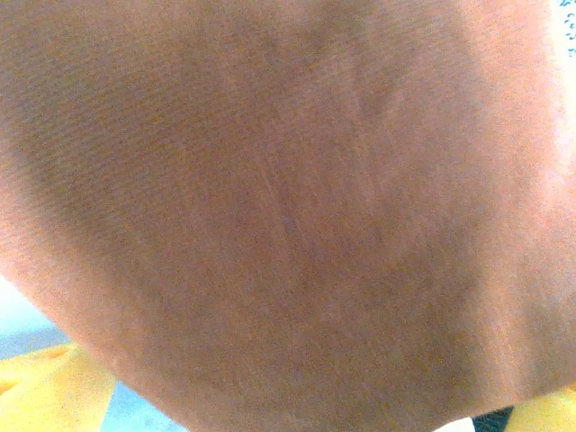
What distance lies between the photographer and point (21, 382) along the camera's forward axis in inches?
2.67

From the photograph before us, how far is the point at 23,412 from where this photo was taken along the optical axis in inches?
2.51

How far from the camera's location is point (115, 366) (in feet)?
0.268

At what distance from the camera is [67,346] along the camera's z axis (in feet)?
0.272

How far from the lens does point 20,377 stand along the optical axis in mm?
69

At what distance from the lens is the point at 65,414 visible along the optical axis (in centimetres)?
7.5

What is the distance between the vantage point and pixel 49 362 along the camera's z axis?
75 millimetres

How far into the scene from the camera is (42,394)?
0.224 feet
